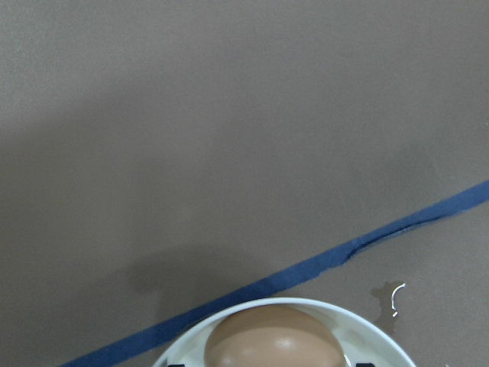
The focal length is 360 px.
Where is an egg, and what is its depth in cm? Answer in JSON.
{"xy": [272, 336], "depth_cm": 14.5}
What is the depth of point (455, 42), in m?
0.198
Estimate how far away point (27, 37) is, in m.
0.189
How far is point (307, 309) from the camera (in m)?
0.172
